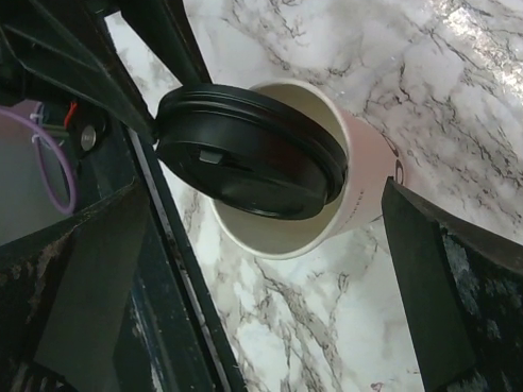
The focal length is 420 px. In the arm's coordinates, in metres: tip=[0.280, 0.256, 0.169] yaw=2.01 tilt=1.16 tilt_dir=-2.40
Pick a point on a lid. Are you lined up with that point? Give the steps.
Lid: at (238, 145)
Going straight down, the gripper lands at: (297, 196)
Error right in the image ≈ -0.011 m
Error up in the image ≈ 0.019 m
Image right, in the arm's axes = (cos(yaw), sin(yaw)) = (cos(2.01), sin(2.01)) = (-0.425, 0.905)
Image up, in the arm's axes = (-sin(yaw), cos(yaw)) = (-0.905, -0.425)
Move = error right * image right + error up * image up = -0.011 * (-0.425, 0.905) + 0.019 * (-0.905, -0.425) = (-0.013, -0.018) m
Target = tip + move = (0.280, 0.256) + (-0.013, -0.018) = (0.267, 0.238) m
Length of the move = sqrt((-0.013)^2 + (-0.018)^2) = 0.022 m
Lined up (within 0.02 m)? 0.022 >= 0.02, so no
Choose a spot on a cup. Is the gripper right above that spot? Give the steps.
Cup: at (271, 238)
Going straight down, the gripper lands at: (297, 196)
Error right in the image ≈ -0.039 m
Error up in the image ≈ -0.018 m
Image right, in the arm's axes = (cos(yaw), sin(yaw)) = (cos(2.01), sin(2.01)) = (-0.425, 0.905)
Image up, in the arm's axes = (-sin(yaw), cos(yaw)) = (-0.905, -0.425)
Move = error right * image right + error up * image up = -0.039 * (-0.425, 0.905) + (-0.018) * (-0.905, -0.425) = (0.033, -0.028) m
Target = tip + move = (0.280, 0.256) + (0.033, -0.028) = (0.313, 0.228) m
Length of the move = sqrt(0.033^2 + (-0.028)^2) = 0.043 m
Lined up (within 0.02 m)? 0.043 >= 0.02, so no
